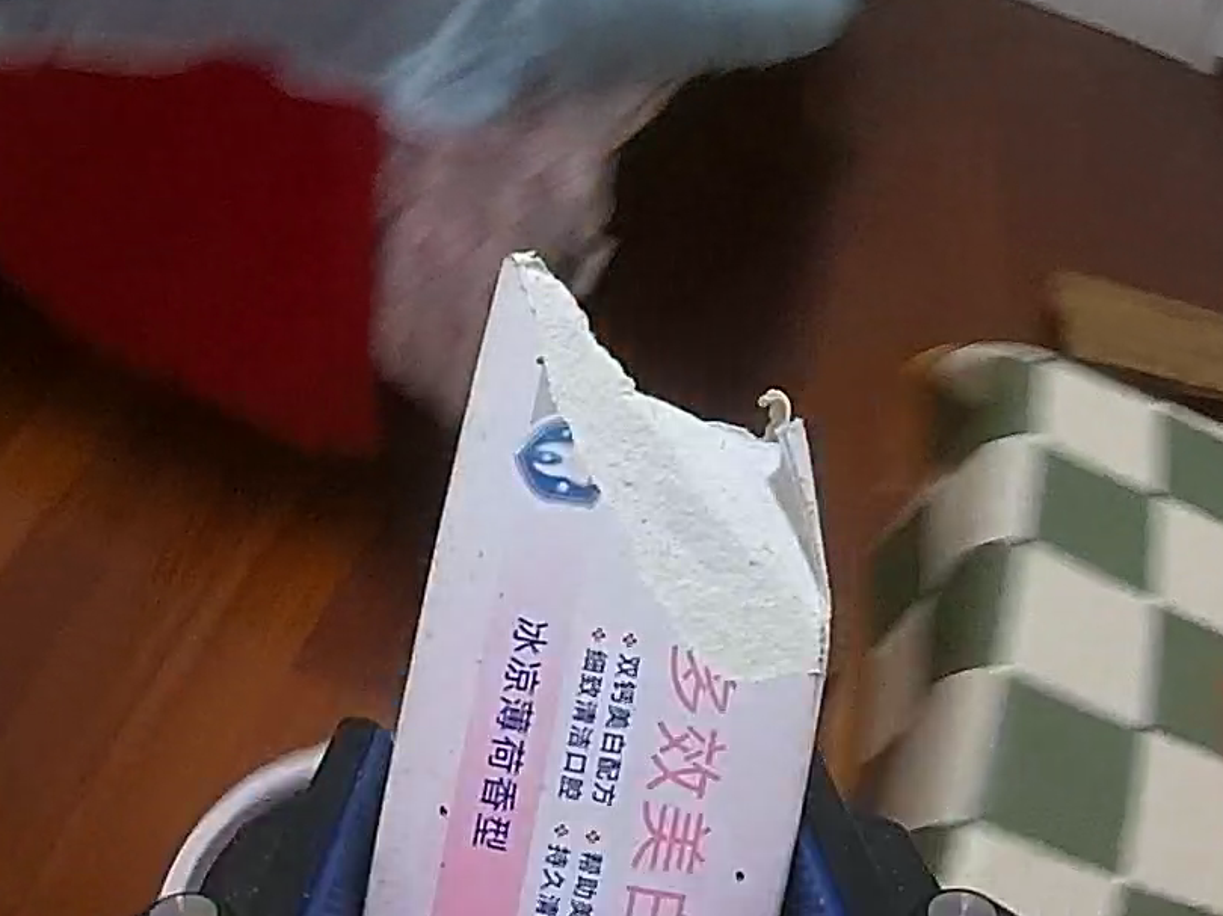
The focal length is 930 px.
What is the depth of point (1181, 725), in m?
0.361
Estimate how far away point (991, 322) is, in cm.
120.2
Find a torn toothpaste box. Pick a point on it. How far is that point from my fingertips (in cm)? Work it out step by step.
Where the fingertips would meet: at (568, 736), depth ~ 13.1 cm
Torn toothpaste box: at (592, 803), depth ~ 9.2 cm
Forward = object depth - fingertip depth = 9.2 - 13.1 = -3.9 cm
Right of the fingertips ~ 0.3 cm
Down from the fingertips ~ -0.3 cm
Straight-line distance = sqrt(forward**2 + right**2 + down**2) = sqrt((-3.9)**2 + 0.3**2 + (-0.3)**2) = 3.9 cm
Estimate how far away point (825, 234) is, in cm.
128.7
